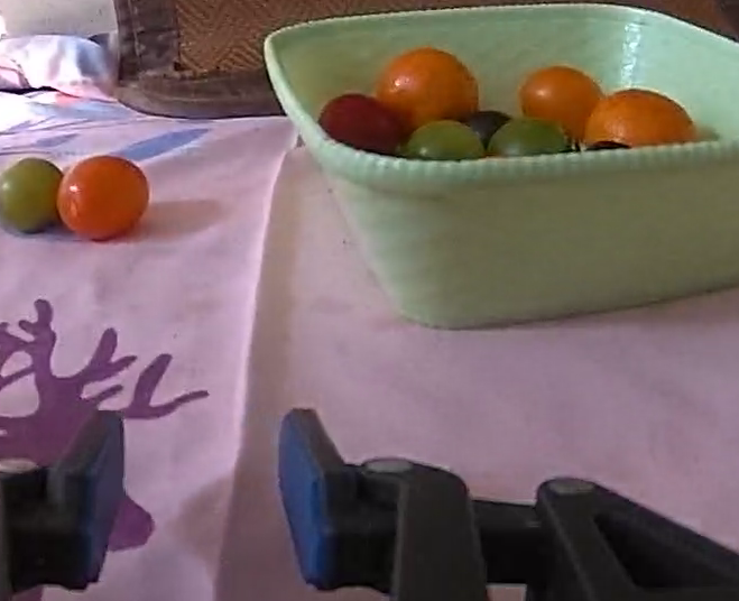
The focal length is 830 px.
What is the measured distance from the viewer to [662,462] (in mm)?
178

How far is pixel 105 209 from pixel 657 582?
0.740 ft

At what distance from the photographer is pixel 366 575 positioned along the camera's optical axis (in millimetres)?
98

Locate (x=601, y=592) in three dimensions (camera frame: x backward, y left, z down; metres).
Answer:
(-0.072, -0.022, 0.027)

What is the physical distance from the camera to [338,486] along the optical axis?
10.1cm

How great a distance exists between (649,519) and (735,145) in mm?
133

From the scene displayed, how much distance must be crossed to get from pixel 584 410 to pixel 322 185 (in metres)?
0.147

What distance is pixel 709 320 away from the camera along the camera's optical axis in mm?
221

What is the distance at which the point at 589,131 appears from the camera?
283 millimetres

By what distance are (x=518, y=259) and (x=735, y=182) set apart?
0.203 feet

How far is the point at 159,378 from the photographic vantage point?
0.206 m

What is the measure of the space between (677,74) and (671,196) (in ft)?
0.448

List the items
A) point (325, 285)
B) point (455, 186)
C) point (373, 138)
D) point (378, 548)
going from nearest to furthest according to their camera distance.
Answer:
1. point (378, 548)
2. point (455, 186)
3. point (325, 285)
4. point (373, 138)

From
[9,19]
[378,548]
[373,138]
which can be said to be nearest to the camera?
[378,548]

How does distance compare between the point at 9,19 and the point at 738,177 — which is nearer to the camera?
the point at 738,177

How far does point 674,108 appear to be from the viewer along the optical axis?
272 millimetres

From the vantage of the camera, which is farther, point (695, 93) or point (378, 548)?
point (695, 93)

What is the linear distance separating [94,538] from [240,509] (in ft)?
0.235

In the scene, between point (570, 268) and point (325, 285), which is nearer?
point (570, 268)

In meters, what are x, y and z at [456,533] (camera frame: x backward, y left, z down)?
(-0.084, -0.010, 0.024)

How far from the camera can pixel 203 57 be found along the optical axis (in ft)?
1.481

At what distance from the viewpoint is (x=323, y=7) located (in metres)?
0.451

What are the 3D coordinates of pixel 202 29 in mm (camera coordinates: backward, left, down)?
(-455, 93, -155)
